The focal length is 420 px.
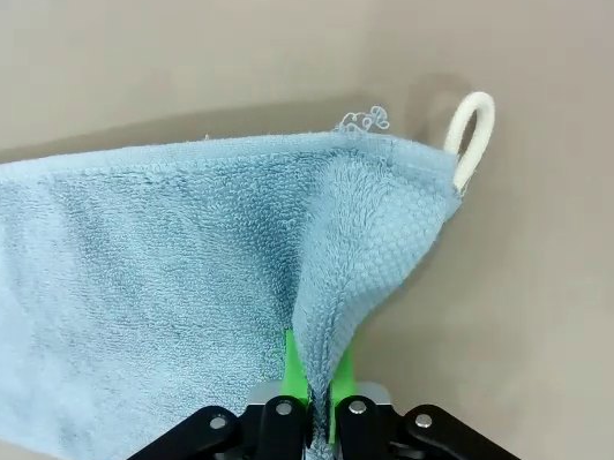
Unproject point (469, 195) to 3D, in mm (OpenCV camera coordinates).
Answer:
(53, -11, 129)

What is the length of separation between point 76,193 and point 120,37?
56 millimetres

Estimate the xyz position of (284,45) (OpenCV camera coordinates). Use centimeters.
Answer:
(-0.7, -5.6, 11.9)

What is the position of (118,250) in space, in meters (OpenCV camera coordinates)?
(-0.066, 0.007, 0.137)

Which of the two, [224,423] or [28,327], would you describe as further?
[28,327]

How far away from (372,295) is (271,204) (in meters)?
0.040

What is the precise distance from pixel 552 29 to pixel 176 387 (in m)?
0.190

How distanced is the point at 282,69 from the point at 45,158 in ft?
0.302

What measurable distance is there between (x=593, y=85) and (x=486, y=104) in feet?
0.144

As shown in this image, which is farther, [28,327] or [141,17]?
[28,327]

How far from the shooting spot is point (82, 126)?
0.134m

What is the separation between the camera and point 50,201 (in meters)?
0.133

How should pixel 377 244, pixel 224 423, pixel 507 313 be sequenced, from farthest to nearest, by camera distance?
pixel 507 313 > pixel 377 244 > pixel 224 423

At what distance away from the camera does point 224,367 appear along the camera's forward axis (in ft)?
0.488

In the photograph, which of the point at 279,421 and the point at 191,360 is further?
the point at 191,360

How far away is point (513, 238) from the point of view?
13.2cm

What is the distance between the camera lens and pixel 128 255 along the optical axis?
13.7 centimetres

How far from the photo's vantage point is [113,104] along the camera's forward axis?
0.131m

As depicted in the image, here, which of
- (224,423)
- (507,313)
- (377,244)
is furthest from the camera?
(507,313)

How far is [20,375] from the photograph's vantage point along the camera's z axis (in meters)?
0.169

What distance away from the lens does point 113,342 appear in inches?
6.03

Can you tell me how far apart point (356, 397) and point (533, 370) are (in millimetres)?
97

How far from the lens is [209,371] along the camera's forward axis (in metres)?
0.150
